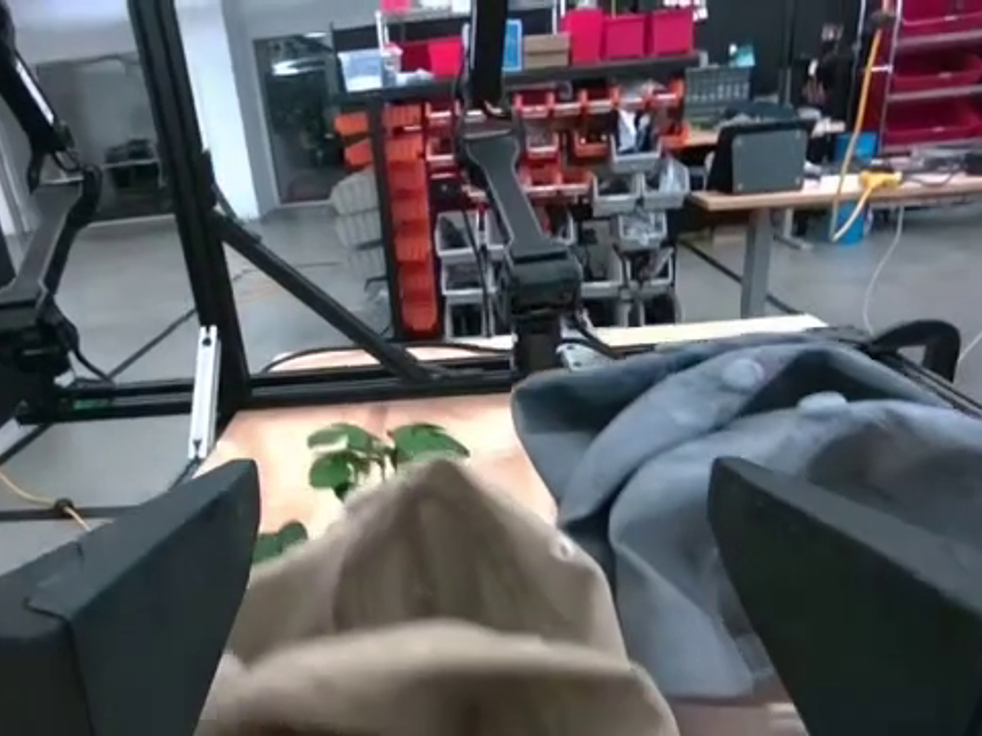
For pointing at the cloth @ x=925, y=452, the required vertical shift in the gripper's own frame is down.
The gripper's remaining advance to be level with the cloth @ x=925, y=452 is 0.132 m.
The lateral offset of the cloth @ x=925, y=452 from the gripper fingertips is 0.188 m to the right.
